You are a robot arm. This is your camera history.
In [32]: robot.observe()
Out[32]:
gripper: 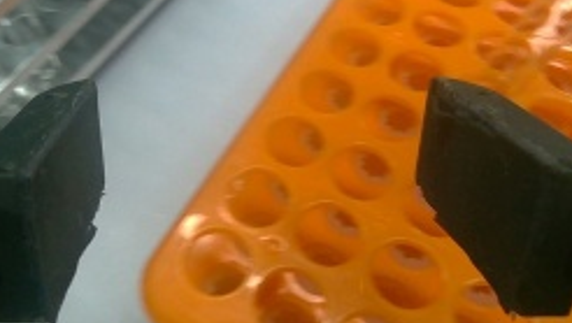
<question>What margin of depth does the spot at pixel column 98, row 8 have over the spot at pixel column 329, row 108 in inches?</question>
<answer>approximately 1.4 inches</answer>
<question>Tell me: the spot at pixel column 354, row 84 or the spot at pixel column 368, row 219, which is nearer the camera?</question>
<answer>the spot at pixel column 368, row 219</answer>
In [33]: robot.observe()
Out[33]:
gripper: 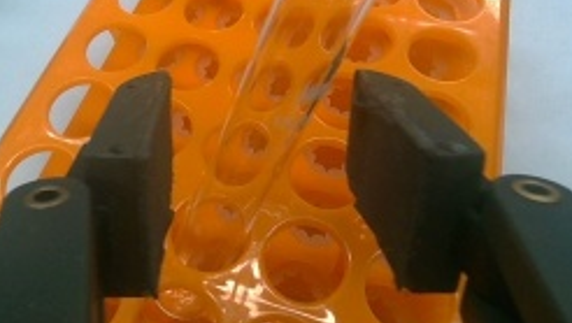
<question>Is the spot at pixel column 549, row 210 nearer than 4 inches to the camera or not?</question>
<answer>yep</answer>
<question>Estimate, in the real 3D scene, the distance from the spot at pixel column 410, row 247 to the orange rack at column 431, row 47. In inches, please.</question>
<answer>approximately 3.4 inches</answer>
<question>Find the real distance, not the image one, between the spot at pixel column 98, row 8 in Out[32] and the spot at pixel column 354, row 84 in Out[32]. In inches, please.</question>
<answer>approximately 4.6 inches</answer>
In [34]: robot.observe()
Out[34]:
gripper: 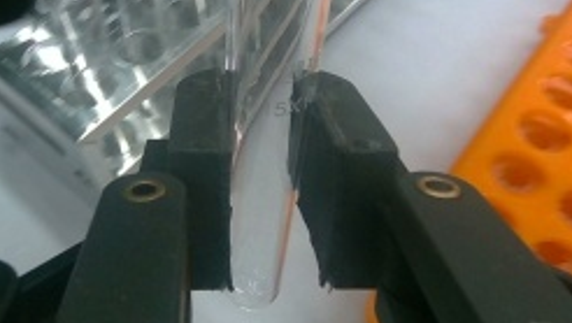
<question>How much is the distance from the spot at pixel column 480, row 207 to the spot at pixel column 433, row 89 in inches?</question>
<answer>approximately 7.7 inches</answer>
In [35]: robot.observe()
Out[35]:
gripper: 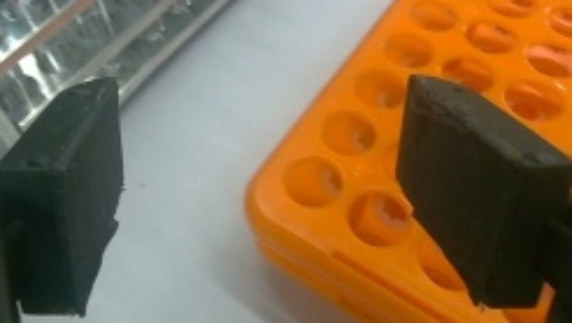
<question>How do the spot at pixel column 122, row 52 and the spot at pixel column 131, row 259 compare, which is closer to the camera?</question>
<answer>the spot at pixel column 131, row 259</answer>
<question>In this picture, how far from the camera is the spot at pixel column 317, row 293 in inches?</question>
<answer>approximately 7.6 inches</answer>
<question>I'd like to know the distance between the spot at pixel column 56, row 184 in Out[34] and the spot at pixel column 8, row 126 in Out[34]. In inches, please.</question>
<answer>approximately 1.4 inches</answer>
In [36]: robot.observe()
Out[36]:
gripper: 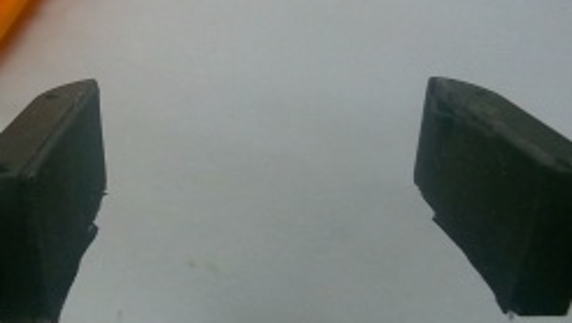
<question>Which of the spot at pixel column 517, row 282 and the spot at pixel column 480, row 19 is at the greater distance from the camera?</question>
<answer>the spot at pixel column 480, row 19</answer>
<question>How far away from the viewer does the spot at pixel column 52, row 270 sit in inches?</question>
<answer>approximately 2.9 inches</answer>
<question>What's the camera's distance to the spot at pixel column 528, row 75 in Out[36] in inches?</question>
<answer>approximately 8.7 inches</answer>
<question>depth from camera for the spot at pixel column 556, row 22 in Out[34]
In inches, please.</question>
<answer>approximately 8.7 inches</answer>
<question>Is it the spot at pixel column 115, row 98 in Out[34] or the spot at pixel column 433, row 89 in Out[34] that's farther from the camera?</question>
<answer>the spot at pixel column 433, row 89 in Out[34]</answer>
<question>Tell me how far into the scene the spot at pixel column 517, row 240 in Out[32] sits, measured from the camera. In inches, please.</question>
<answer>approximately 3.2 inches</answer>
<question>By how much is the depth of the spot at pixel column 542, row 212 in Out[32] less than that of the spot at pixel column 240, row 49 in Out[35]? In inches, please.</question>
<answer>7.3 inches</answer>
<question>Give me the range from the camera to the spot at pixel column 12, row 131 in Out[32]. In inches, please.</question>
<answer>approximately 3.0 inches</answer>
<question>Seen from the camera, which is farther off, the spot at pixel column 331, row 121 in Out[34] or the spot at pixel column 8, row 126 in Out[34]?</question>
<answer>the spot at pixel column 8, row 126 in Out[34]</answer>
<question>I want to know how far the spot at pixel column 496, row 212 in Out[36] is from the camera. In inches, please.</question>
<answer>approximately 3.5 inches</answer>
